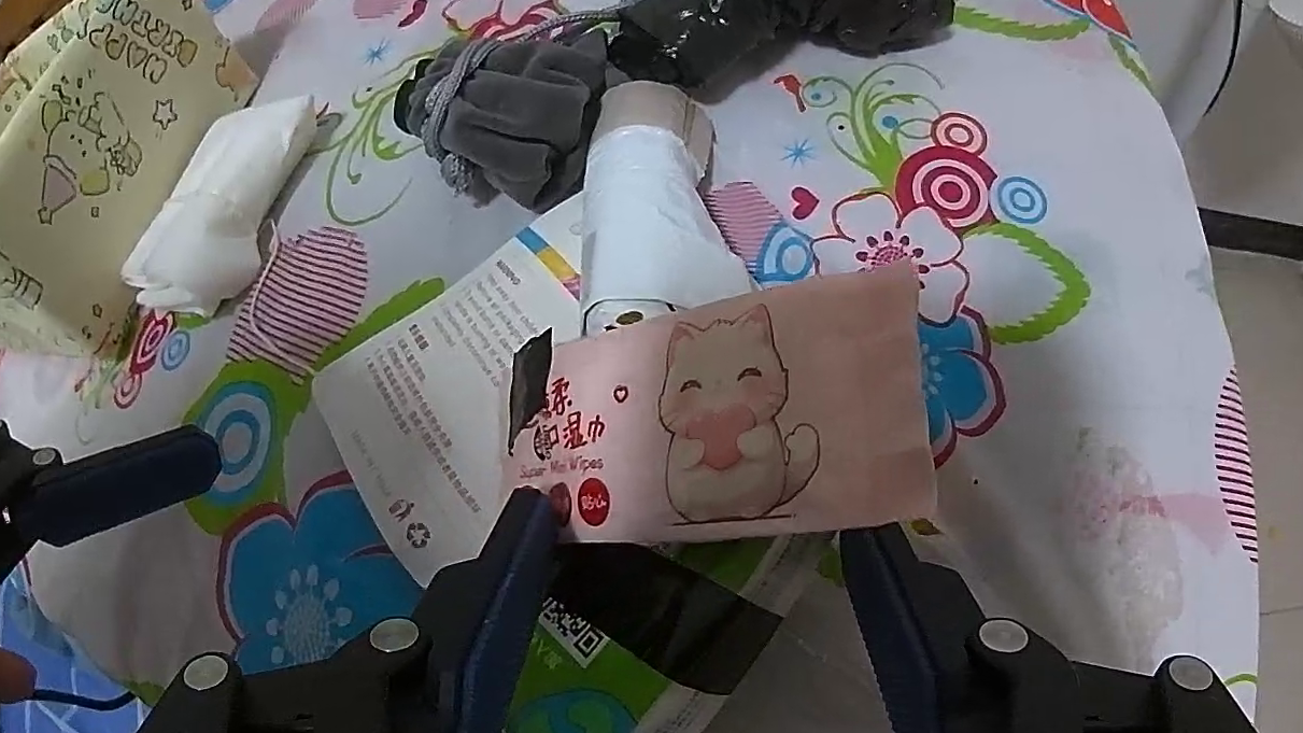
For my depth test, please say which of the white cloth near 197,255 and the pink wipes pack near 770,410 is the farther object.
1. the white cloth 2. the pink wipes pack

1. the white cloth

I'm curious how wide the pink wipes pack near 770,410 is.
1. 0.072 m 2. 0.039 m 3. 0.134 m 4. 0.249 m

2. 0.039 m

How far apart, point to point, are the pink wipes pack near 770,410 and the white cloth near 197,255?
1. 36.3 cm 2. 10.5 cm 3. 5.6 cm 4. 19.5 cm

4. 19.5 cm

